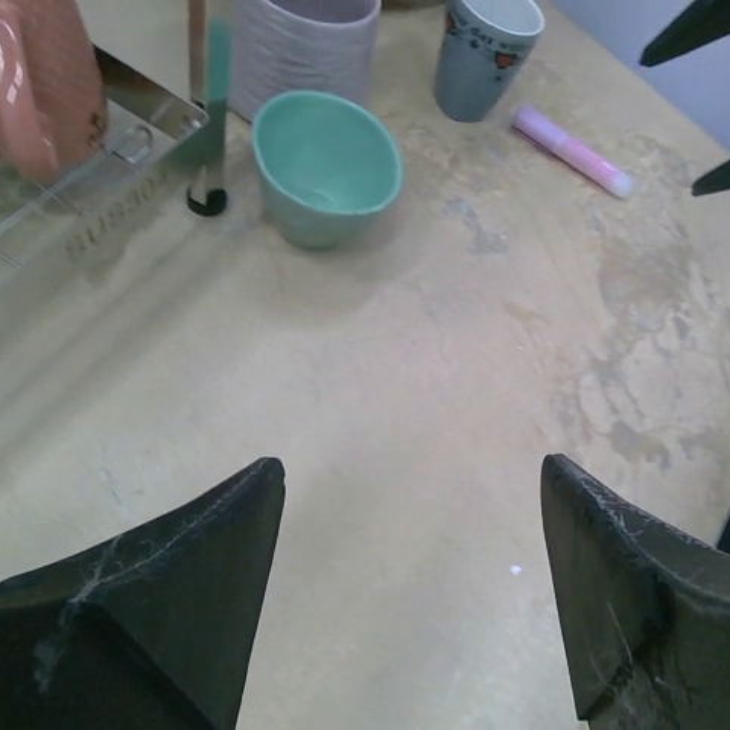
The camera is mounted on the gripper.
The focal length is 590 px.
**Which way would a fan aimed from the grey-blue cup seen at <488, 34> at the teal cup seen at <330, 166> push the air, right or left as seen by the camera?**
left

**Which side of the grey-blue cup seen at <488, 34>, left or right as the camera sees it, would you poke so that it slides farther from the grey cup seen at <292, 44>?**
left

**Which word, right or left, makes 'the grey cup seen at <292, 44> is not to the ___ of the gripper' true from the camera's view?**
right

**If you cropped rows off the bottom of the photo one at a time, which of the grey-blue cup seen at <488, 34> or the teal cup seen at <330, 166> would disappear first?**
the teal cup

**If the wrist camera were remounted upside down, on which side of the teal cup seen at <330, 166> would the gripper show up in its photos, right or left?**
left

